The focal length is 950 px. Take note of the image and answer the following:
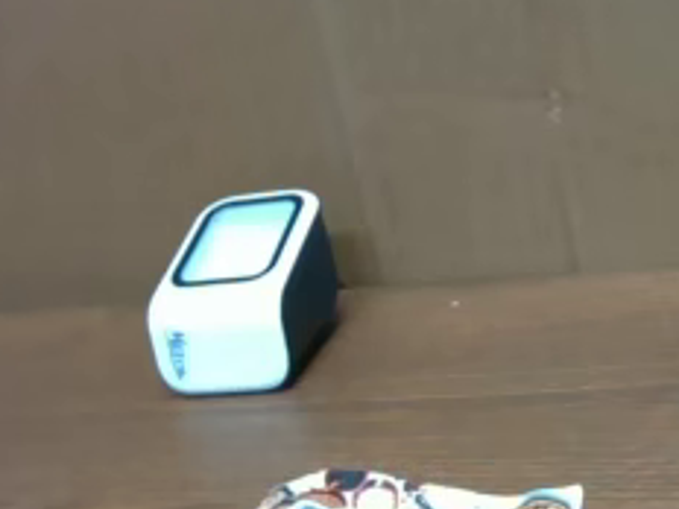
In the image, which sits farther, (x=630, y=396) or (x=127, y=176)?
(x=127, y=176)

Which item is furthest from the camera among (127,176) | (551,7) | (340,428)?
(127,176)

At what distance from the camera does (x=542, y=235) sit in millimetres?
639

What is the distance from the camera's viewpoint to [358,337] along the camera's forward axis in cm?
62.9

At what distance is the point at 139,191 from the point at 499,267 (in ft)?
0.94

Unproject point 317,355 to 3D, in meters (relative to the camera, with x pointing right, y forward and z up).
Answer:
(-0.012, 0.621, -0.065)

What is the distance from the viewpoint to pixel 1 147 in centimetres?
81.4

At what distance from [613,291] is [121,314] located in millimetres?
396

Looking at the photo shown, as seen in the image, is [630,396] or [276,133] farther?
[276,133]

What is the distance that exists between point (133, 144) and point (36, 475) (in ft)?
0.92

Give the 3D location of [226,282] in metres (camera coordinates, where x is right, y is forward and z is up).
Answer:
(-0.064, 0.594, -0.018)

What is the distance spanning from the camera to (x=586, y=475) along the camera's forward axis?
1.373ft

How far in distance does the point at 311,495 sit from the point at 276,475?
9.5cm

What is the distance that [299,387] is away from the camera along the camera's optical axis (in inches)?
23.07

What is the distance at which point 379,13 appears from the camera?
2.058ft

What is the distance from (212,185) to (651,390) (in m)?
0.39

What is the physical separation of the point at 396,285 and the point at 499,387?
0.20 meters

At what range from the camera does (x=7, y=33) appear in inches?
30.14

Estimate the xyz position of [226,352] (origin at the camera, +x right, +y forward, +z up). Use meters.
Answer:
(-0.064, 0.585, -0.059)

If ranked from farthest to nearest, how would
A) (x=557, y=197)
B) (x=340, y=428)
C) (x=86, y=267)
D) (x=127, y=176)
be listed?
(x=86, y=267) → (x=127, y=176) → (x=557, y=197) → (x=340, y=428)

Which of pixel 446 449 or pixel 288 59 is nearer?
pixel 446 449

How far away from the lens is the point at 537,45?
589 mm

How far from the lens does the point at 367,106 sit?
0.66m
